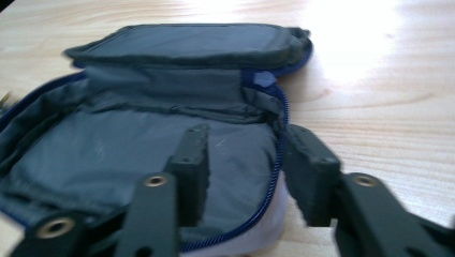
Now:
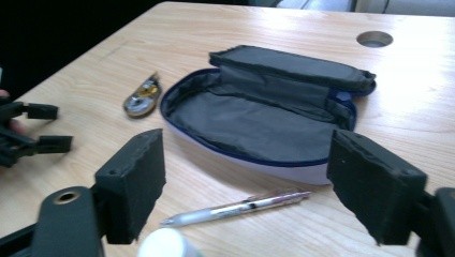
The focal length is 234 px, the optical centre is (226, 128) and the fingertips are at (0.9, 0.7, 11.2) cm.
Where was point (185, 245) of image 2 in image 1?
out of view
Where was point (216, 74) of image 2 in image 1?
[82, 81]
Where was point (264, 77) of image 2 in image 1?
[146, 72]
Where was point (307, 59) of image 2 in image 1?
[213, 28]
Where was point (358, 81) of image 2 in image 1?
[282, 50]
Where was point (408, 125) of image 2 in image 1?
[369, 100]
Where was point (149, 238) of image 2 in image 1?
out of view
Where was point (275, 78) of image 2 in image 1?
[160, 71]
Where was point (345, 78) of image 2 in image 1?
[260, 50]
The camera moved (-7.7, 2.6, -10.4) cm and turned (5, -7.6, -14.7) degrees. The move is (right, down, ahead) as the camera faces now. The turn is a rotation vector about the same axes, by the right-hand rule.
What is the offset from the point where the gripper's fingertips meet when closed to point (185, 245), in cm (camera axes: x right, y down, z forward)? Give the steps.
In image 1: out of view, so can't triangulate
Depth by eye ≈ 12.3 cm
Right of the camera = (x - centre x) · depth / focal length = (185 - 226) · 12.3 / 234 = -2.2 cm
Down from the camera = (y - centre y) · depth / focal length = (245 - 128) · 12.3 / 234 = 6.2 cm
Offset = (right, down, depth) - fingertips = (-2.2, 6.2, 12.3) - (0.9, 0.7, 11.2) = (-3.1, 5.5, 1.1) cm
Would closing now pinch that exact spot? no
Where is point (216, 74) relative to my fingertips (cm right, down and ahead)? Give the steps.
In image 1: (82, 81)
Lens distortion: small
Without the rotation = (82, 81) rotated by (-5, 7.6, 14.7) degrees = (136, 76)
Disparity in x = 136 - 216 = -80 px
Pixels from centre = 136 - 226 = -90 px
Depth = (focal length · move right - pixels from centre · move ahead) / disparity = (234 · (-7.7) - (-90) · (-10.4)) / (-80) = (-1801.8 - 936) / (-80) = -2737.8 / (-80) = 34.2 cm
Right of the camera = (x - centre x) · depth / focal length = (216 - 226) · 34.2 / 234 = -1.5 cm
Down from the camera = (y - centre y) · depth / focal length = (74 - 128) · 34.2 / 234 = -7.9 cm
Offset = (right, down, depth) - fingertips = (-1.5, -7.9, 34.2) - (0.9, 0.7, 11.2) = (-2.4, -8.6, 23.0) cm
Would closing now pinch that exact spot? no
